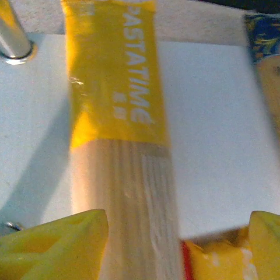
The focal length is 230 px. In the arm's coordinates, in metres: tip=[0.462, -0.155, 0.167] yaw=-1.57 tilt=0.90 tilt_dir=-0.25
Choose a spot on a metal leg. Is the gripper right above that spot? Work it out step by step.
Metal leg: pixel (8, 32)
Going straight down, the gripper lands at: (150, 226)
Gap right in the picture ≈ -0.116 m
Gap up in the picture ≈ 0.136 m
Picture right, in the arm's axes = (cos(yaw), sin(yaw)) = (cos(-1.57), sin(-1.57)) = (0.001, -1.000)
Picture up, in the arm's axes = (-sin(yaw), cos(yaw)) = (1.000, 0.001)
Move = gap right × picture right + gap up × picture up = -0.116 × (0.001, -1.000) + 0.136 × (1.000, 0.001) = (0.136, 0.116) m
New position = tip + move = (0.462, -0.155) + (0.136, 0.116) = (0.598, -0.039) m
Length of the move = √(0.136² + 0.116²) = 0.179 m
Lined up (within 0.02 m)? 0.179 ≥ 0.02, so no
